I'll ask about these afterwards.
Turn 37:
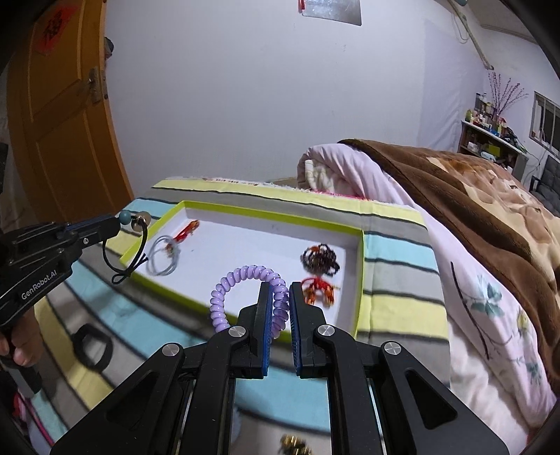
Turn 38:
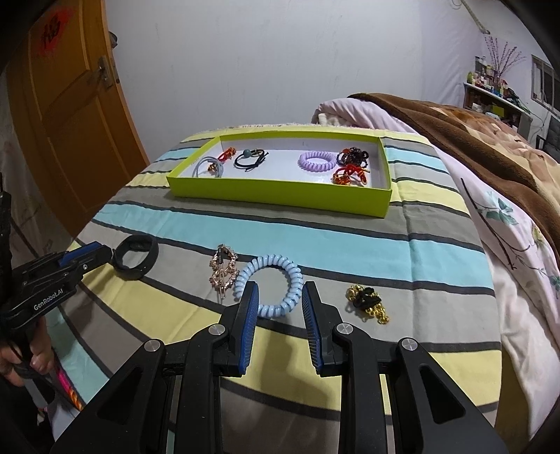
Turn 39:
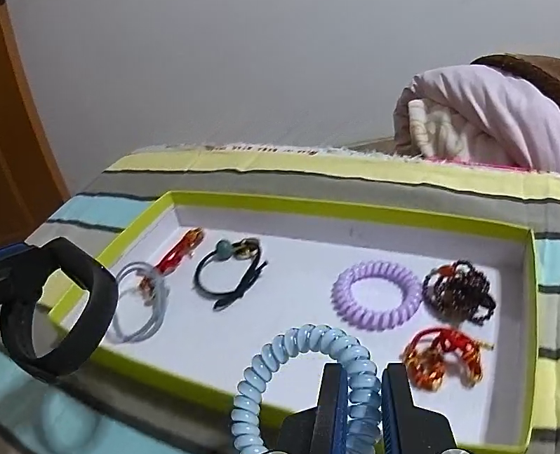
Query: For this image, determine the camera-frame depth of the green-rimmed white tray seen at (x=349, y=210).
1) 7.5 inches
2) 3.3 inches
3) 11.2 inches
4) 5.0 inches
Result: 3
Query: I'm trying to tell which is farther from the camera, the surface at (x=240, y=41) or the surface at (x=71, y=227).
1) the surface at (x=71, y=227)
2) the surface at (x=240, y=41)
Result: 2
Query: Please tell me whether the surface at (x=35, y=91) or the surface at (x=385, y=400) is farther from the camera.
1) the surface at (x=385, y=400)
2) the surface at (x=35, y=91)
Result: 2
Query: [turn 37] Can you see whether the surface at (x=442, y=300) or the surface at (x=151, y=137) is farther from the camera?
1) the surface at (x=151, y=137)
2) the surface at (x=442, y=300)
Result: 1
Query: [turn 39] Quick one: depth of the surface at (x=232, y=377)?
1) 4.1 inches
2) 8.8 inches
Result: 2
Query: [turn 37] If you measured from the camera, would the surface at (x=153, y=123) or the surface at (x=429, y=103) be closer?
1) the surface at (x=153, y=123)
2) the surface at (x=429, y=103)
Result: 1
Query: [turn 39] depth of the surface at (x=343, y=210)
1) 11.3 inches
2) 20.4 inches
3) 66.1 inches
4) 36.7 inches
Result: 1
